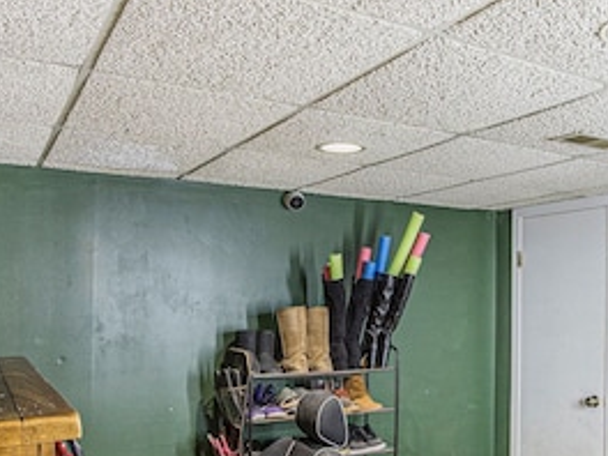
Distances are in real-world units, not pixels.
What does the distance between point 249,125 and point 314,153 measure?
0.47 metres

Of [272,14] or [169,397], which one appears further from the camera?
[169,397]

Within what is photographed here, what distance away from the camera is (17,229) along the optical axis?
3.21 m

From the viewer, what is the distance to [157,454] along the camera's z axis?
331 cm

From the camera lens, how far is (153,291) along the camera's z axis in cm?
343

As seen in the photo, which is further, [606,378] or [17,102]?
[606,378]

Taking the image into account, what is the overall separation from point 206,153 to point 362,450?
1.79 meters

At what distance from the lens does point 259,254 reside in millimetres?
3680

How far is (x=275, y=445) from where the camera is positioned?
104 inches

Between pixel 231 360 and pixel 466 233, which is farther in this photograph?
pixel 466 233

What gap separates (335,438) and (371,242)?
167cm

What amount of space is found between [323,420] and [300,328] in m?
0.82

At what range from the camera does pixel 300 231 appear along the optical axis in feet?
12.5

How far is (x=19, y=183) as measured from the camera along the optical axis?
10.6ft

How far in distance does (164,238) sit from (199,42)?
196 cm

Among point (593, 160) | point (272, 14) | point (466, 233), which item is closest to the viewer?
point (272, 14)

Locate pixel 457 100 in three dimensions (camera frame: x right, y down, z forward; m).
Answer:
(0.49, -0.39, 2.01)

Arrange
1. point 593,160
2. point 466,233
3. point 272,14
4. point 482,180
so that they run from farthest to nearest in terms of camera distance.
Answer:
point 466,233
point 482,180
point 593,160
point 272,14

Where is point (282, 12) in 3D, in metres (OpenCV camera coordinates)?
(-0.04, -0.46, 1.46)

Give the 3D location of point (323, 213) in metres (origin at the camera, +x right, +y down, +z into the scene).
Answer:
(0.14, -0.08, 3.90)

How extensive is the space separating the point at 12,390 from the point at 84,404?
223cm

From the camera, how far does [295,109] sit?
2.18 m

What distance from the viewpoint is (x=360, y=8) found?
1.42 meters
